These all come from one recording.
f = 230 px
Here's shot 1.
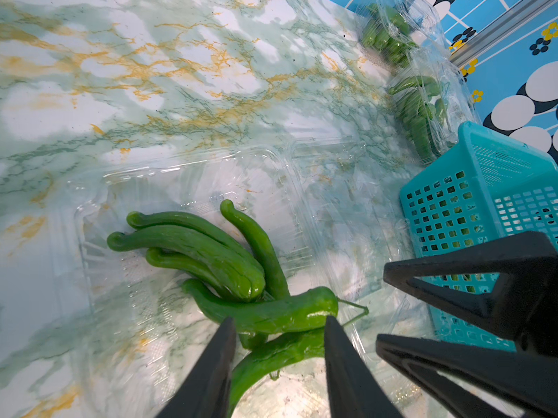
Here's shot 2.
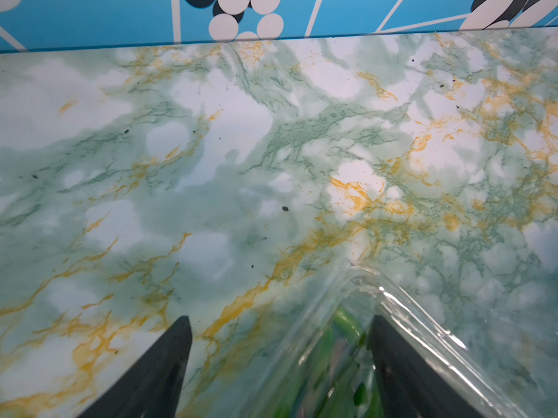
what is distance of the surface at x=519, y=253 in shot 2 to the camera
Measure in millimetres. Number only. 205
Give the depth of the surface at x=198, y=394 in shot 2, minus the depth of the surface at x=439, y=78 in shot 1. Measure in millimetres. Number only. -245
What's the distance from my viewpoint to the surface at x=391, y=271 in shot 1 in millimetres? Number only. 157
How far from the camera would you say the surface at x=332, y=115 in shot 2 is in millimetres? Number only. 187
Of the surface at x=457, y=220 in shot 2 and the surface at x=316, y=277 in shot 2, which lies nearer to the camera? surface at x=316, y=277 in shot 2
